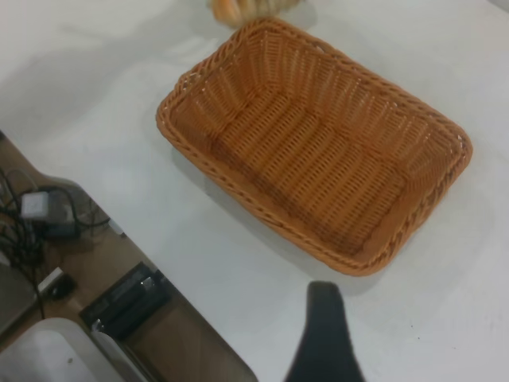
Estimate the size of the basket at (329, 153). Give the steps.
Real span ≈ 29.7 cm
Edge pixels: (202, 62), (424, 219)
Apparent span = √((424 − 202)² + (219 − 62)²) = 272 px
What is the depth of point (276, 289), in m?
0.54
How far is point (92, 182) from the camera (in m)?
0.61
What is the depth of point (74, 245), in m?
1.54
